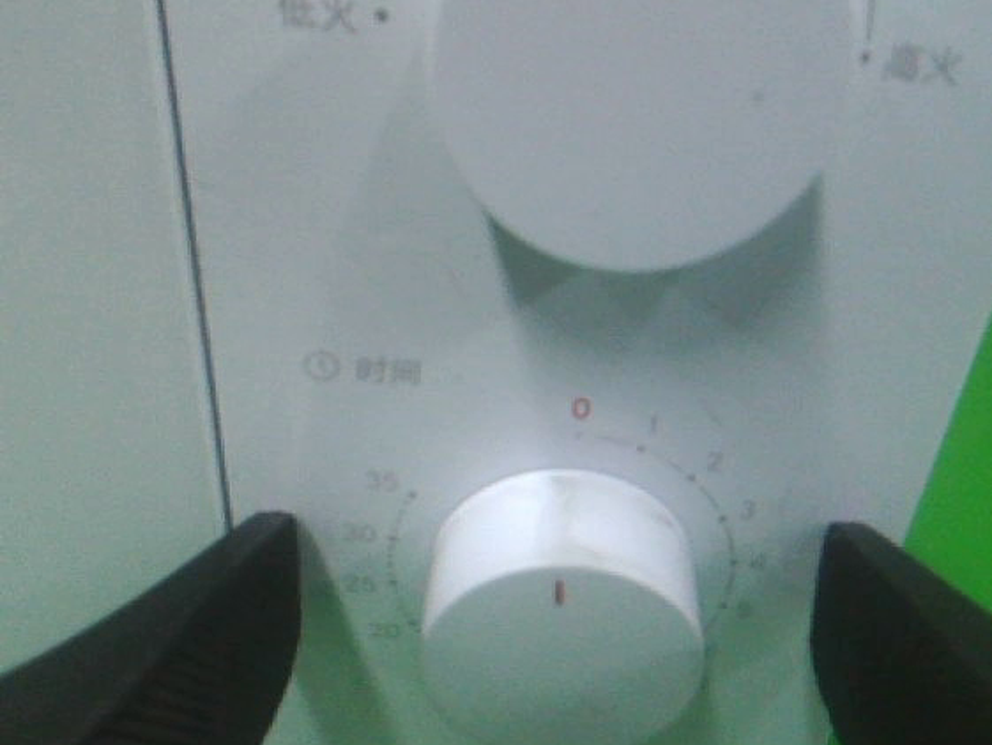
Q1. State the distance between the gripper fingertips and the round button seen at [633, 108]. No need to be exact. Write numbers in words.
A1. seven centimetres

